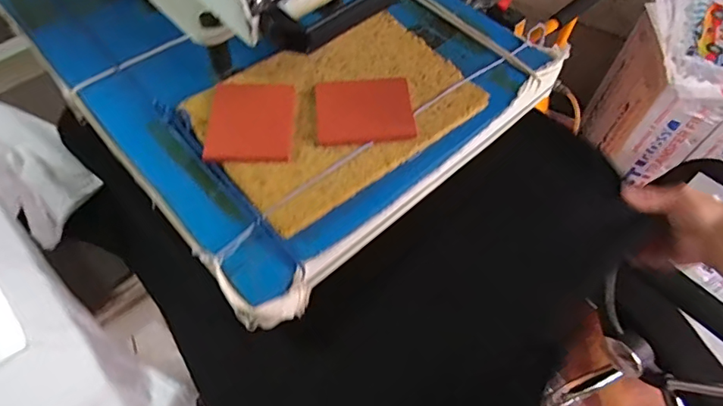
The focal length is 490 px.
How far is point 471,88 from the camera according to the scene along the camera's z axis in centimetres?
49.1

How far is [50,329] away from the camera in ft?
1.63

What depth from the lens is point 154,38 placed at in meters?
0.54

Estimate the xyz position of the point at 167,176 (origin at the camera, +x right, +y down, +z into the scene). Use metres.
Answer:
(-0.176, -0.024, 0.449)

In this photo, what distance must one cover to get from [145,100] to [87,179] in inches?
9.50

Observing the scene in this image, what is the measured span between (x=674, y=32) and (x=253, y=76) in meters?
1.08

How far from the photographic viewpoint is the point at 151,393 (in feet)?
1.63

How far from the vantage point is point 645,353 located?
0.88m

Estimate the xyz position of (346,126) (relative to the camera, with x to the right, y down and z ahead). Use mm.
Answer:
(-14, -71, 460)

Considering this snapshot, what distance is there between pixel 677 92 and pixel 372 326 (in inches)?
37.17

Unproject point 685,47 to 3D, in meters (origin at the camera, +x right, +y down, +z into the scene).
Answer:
(0.734, -0.353, 1.120)

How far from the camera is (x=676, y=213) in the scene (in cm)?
51.6

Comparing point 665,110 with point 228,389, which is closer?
point 228,389

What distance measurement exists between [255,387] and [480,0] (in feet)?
3.06

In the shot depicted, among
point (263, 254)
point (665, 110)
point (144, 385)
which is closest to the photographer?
point (263, 254)

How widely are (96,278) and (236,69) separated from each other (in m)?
0.33

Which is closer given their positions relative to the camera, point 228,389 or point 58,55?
point 228,389

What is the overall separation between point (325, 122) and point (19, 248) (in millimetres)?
377

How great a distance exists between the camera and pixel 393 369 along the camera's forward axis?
0.47 m

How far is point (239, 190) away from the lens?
0.43 m

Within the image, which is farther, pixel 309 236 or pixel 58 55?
pixel 58 55

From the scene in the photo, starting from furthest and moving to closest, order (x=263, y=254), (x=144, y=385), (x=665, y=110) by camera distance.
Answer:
(x=665, y=110) > (x=144, y=385) > (x=263, y=254)

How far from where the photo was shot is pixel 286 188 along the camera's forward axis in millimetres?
429
